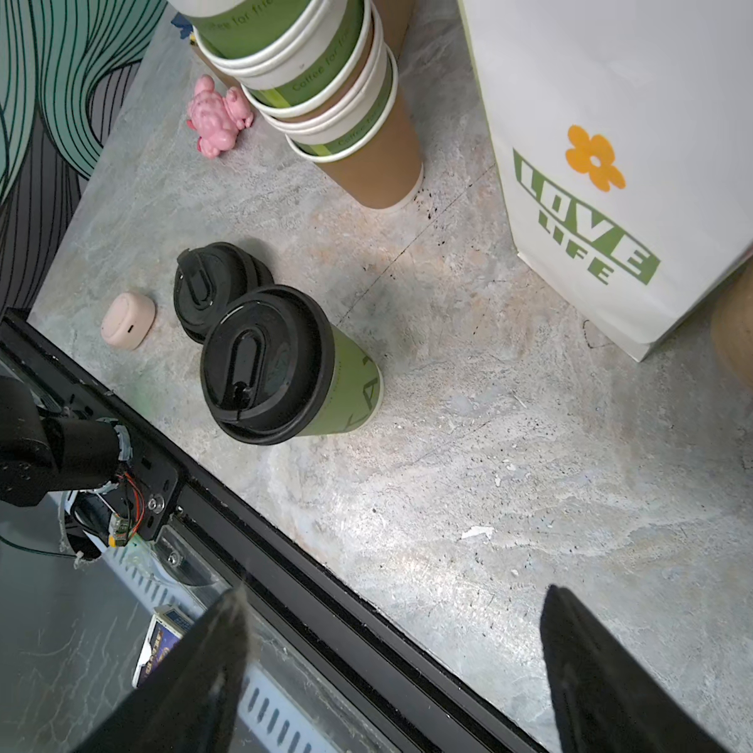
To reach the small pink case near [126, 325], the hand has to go left.
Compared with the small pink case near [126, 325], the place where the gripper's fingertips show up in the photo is lower.
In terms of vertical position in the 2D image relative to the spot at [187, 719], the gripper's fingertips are further up.
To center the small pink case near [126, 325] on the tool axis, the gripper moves 26.9cm to the left and 6.9cm down.
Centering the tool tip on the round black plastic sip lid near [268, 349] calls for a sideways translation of 6.5cm to the left.
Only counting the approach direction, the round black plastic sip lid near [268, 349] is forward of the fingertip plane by 15.1cm.
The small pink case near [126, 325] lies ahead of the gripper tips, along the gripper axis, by 34.8cm.
